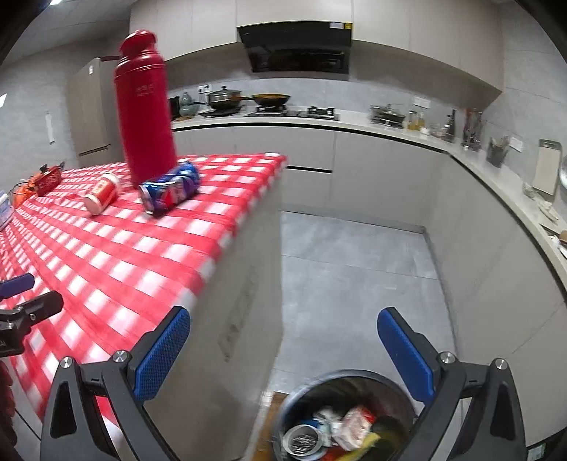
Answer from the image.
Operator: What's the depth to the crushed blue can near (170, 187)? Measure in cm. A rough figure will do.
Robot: About 33 centimetres.
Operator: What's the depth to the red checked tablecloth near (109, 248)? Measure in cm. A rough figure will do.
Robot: About 27 centimetres.
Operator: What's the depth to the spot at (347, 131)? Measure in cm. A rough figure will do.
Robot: About 142 centimetres.
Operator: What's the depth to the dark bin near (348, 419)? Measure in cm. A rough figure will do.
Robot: About 31 centimetres.
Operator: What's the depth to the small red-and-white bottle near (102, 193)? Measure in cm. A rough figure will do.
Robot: About 35 centimetres.
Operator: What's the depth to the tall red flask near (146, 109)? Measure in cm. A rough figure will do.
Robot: About 35 centimetres.
